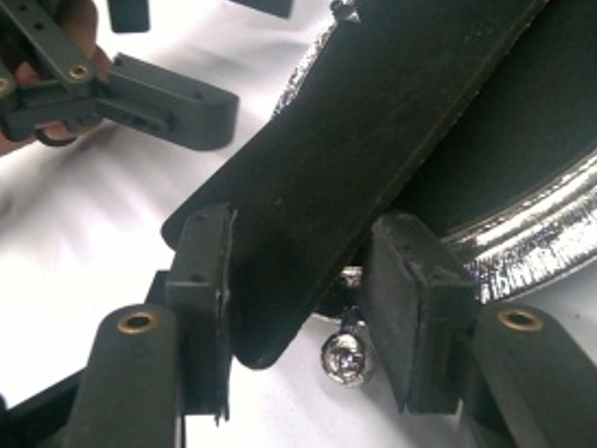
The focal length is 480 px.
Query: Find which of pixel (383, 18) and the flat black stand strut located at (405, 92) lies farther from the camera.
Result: Pixel (383, 18) lies farther out.
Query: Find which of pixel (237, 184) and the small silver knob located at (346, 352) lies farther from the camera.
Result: Pixel (237, 184) lies farther out.
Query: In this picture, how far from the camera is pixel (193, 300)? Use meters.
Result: It's 0.071 meters away.
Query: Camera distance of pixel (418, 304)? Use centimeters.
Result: Pixel (418, 304) sits about 7.1 centimeters away.
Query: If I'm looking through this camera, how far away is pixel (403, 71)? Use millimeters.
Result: 110 millimeters, roughly.
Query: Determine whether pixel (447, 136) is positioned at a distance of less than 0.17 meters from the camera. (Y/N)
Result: Y
